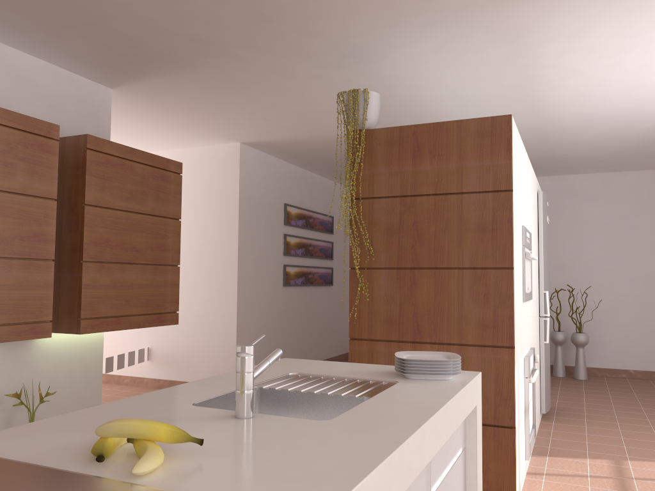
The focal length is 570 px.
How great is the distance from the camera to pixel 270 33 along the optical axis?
3151 mm

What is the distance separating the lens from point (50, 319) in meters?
3.15

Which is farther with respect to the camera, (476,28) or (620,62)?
(620,62)

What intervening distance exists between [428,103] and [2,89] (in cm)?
288

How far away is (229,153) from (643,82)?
3.63 m

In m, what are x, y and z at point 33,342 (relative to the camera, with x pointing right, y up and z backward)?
(-1.80, -0.59, -3.47)

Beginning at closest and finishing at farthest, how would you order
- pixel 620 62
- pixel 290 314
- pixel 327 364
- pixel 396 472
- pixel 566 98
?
pixel 396 472 → pixel 327 364 → pixel 620 62 → pixel 566 98 → pixel 290 314

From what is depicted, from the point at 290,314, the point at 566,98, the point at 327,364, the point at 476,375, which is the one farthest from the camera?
the point at 290,314

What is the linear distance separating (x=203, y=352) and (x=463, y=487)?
4123mm

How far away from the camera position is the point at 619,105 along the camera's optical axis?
4362mm

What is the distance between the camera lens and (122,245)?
3.66 metres

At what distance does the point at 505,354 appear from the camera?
2.88 m

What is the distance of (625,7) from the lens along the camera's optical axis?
2.82 meters

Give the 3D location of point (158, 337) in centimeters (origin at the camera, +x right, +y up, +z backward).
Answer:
(-176, -96, -591)

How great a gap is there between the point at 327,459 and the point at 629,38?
3132mm

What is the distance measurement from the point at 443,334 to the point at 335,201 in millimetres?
4999

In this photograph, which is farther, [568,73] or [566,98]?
[566,98]

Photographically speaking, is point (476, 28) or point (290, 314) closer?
point (476, 28)

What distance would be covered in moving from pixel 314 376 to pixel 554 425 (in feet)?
10.7

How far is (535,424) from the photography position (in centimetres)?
381

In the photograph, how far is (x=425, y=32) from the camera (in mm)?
3127

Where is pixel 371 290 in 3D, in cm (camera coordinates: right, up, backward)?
(25, -25, -319)

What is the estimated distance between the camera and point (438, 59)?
349cm
